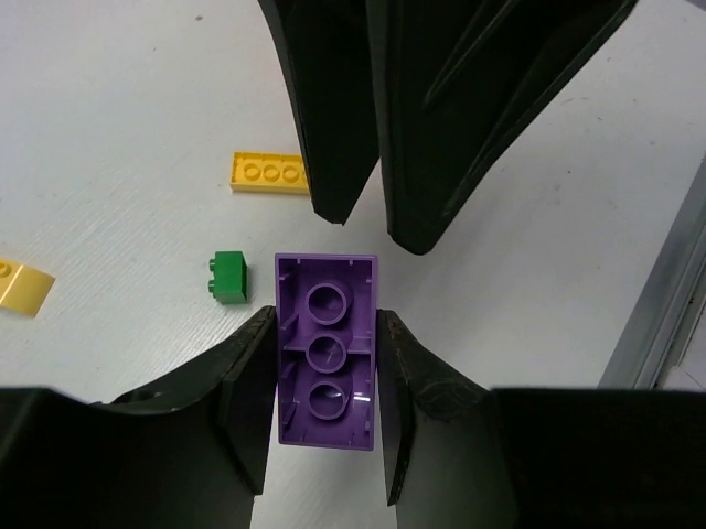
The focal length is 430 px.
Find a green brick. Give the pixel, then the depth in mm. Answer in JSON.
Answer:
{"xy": [230, 277], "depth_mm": 304}

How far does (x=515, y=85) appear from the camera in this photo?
0.351 ft

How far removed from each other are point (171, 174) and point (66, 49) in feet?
0.547

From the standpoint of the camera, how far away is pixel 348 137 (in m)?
0.156

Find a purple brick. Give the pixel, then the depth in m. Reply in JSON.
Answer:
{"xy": [325, 364], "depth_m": 0.134}

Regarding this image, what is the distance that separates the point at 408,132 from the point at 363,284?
0.169 feet

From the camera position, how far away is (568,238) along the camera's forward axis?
0.377m

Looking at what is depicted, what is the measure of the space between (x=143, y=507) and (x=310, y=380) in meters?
0.084

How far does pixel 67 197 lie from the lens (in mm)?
344

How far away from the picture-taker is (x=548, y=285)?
36.0 centimetres

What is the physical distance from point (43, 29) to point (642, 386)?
0.605 m

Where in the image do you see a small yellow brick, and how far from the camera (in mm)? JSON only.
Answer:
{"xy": [22, 289], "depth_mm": 305}

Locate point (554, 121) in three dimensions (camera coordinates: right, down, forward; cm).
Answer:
(20.4, -14.3, 41.9)

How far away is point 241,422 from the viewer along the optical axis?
9.0cm

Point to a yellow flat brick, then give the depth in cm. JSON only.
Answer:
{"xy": [268, 173], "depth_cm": 36.2}

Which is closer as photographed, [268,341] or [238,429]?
[238,429]

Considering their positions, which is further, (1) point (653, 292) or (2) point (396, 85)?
(1) point (653, 292)

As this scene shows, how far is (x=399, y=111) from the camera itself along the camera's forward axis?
0.317ft

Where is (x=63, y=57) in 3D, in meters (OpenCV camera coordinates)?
(-0.254, -0.191, 0.387)

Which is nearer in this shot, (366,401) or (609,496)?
(609,496)

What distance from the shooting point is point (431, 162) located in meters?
0.104
